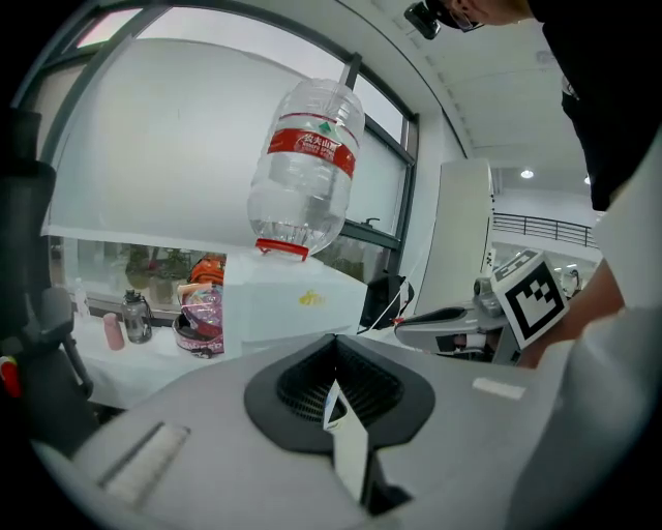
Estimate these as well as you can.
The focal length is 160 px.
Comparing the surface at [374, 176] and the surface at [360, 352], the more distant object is the surface at [374, 176].
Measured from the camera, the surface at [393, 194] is 128.9 cm away.
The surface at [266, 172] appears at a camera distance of 26.5 cm.
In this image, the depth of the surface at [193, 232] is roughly 58.2 cm.
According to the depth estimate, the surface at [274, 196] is 26.7 cm from the camera.
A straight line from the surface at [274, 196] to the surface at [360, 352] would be 28.3 cm long.
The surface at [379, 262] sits 147.8 cm from the camera.
